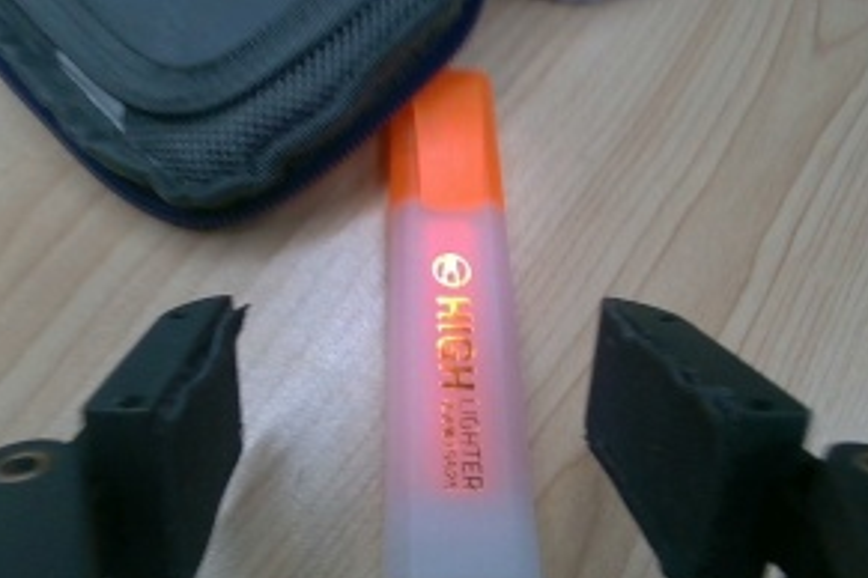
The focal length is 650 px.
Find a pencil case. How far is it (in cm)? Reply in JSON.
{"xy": [210, 96], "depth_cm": 13.4}
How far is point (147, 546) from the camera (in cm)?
7.6
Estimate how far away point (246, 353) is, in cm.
13.1
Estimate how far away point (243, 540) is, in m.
0.12
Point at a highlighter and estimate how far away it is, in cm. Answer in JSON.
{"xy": [460, 531], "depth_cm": 10.4}
